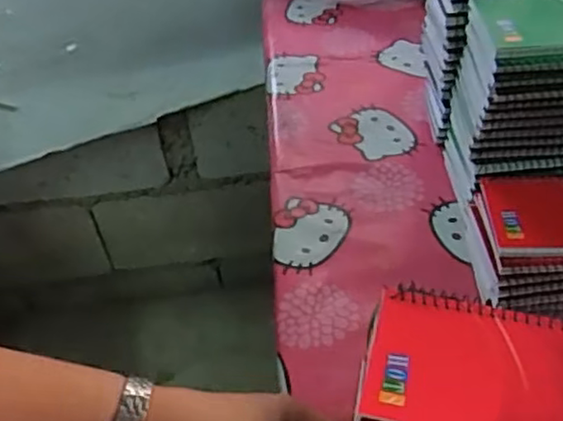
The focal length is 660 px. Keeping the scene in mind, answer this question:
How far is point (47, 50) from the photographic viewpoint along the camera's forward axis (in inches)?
40.32

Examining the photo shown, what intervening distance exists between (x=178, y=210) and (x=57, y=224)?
23.1 centimetres

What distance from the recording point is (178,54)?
1065mm

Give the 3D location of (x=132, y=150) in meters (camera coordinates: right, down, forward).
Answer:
(-0.260, -0.105, 1.166)

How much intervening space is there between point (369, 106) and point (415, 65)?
0.297 feet

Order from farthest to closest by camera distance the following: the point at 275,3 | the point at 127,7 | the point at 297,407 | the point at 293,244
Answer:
the point at 127,7 → the point at 275,3 → the point at 293,244 → the point at 297,407

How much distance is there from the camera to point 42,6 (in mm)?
995

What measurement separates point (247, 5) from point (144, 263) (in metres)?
0.596

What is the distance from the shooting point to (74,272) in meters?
1.358

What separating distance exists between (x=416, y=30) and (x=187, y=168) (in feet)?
1.809

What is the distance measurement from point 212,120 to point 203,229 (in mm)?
251

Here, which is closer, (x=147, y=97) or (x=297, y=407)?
(x=297, y=407)

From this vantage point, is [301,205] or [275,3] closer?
[301,205]

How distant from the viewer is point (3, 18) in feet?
3.255

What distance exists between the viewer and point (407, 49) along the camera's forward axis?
0.765 meters

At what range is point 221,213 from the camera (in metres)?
1.276

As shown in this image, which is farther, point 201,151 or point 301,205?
point 201,151

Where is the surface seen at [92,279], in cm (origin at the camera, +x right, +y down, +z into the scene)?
(-39.8, 14.6, 140.2)

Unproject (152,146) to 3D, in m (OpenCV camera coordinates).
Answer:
(-0.225, -0.112, 1.164)

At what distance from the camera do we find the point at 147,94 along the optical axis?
107.8cm

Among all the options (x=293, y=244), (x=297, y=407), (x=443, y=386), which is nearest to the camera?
(x=443, y=386)

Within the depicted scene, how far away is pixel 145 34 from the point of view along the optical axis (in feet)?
3.423

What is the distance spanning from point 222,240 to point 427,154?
741mm
